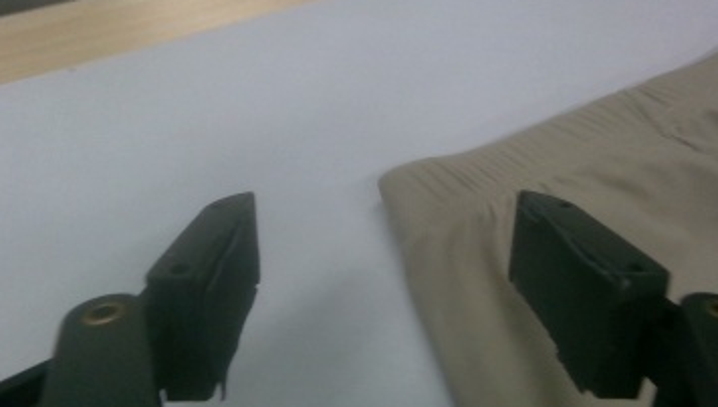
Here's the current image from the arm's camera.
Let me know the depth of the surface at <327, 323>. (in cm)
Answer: 13.3
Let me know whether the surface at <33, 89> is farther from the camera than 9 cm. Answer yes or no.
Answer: Yes
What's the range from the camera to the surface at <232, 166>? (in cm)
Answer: 16.7
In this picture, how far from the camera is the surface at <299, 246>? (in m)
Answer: 0.148
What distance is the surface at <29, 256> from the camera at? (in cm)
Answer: 13.9
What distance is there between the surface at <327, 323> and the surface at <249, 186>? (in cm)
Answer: 6.0
